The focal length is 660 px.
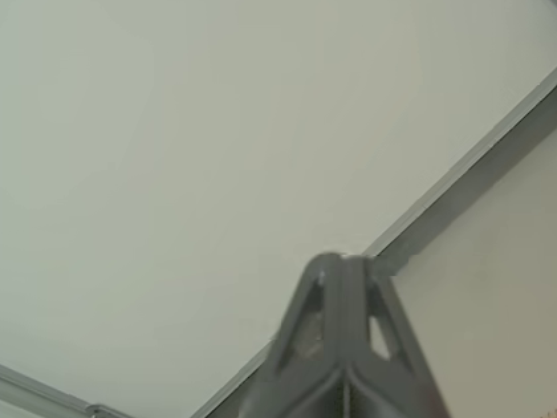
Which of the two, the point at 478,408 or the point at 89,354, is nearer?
the point at 478,408

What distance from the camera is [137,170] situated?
875 mm

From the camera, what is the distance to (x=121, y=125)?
33.09 inches

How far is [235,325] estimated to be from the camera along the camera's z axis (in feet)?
3.371

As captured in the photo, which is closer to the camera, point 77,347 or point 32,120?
point 32,120

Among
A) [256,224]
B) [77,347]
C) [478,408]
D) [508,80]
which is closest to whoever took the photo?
[478,408]

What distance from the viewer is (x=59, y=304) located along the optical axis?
3.286 ft

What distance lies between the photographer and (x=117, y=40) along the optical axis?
0.781 meters

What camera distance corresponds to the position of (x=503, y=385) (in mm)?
699

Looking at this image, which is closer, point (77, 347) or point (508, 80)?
point (508, 80)

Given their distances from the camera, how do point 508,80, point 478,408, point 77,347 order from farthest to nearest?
point 77,347 → point 508,80 → point 478,408

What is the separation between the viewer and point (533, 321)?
0.709 meters

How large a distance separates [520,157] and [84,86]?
0.582 metres

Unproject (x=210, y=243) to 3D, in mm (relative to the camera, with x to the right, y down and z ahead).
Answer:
(-97, 51, 939)

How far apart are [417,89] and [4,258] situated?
2.047 ft

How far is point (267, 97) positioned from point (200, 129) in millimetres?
96

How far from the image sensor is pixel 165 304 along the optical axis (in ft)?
3.283

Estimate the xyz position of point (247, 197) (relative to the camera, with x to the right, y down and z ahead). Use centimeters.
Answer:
(-4.2, -1.5, 89.9)

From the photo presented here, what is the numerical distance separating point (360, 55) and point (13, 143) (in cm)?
45.4

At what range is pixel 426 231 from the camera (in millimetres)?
977

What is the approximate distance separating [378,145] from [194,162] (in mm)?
245

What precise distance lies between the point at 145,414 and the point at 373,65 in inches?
28.48

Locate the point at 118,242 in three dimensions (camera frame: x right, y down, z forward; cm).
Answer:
(-22.6, 4.9, 93.8)
